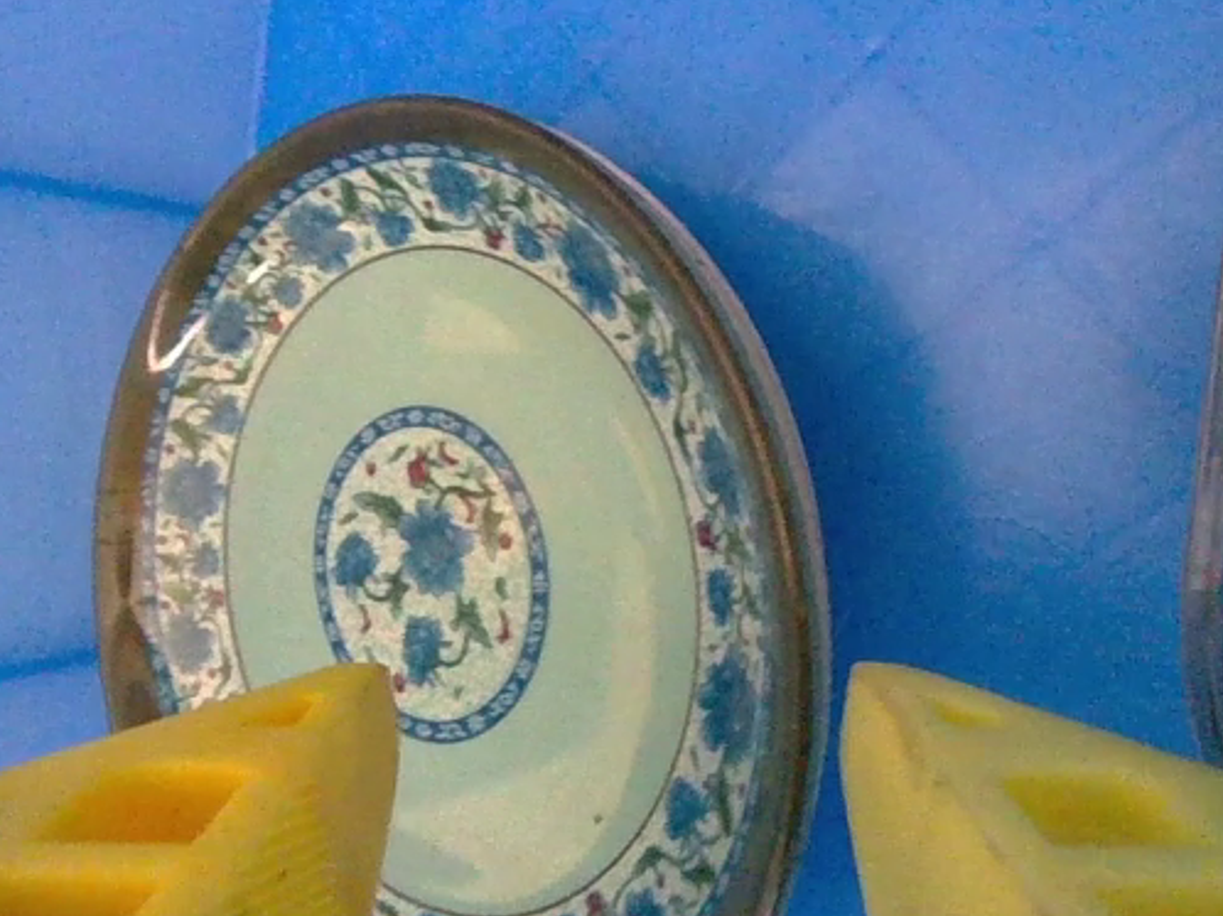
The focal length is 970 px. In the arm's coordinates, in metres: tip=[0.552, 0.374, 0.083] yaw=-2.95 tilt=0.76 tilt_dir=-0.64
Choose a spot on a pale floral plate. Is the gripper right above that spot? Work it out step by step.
Pale floral plate: at (440, 566)
Where the gripper would land: (737, 661)
Offset right in the picture ≈ -0.056 m
Offset up in the picture ≈ 0.006 m
Picture right, in the arm's axes = (cos(yaw), sin(yaw)) = (cos(-2.95), sin(-2.95)) = (-0.982, -0.190)
Picture up, in the arm's axes = (-sin(yaw), cos(yaw)) = (0.190, -0.982)
Move = offset right * picture right + offset up * picture up = -0.056 * (-0.982, -0.190) + 0.006 * (0.190, -0.982) = (0.056, 0.005) m
Target = tip + move = (0.552, 0.374) + (0.056, 0.005) = (0.608, 0.379) m
Length of the move = sqrt(0.056^2 + 0.005^2) = 0.056 m
Lined up (within 0.02 m)? 0.056 >= 0.02, so no
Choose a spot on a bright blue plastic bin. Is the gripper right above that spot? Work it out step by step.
Bright blue plastic bin: at (1005, 146)
Where the gripper would land: (737, 661)
Offset right in the picture ≈ 0.027 m
Offset up in the picture ≈ 0.065 m
Picture right, in the arm's axes = (cos(yaw), sin(yaw)) = (cos(-2.95), sin(-2.95)) = (-0.982, -0.190)
Picture up, in the arm's axes = (-sin(yaw), cos(yaw)) = (0.190, -0.982)
Move = offset right * picture right + offset up * picture up = 0.027 * (-0.982, -0.190) + 0.065 * (0.190, -0.982) = (-0.014, -0.069) m
Target = tip + move = (0.552, 0.374) + (-0.014, -0.069) = (0.538, 0.305) m
Length of the move = sqrt((-0.014)^2 + (-0.069)^2) = 0.070 m
Lined up (within 0.02 m)? 0.070 >= 0.02, so no
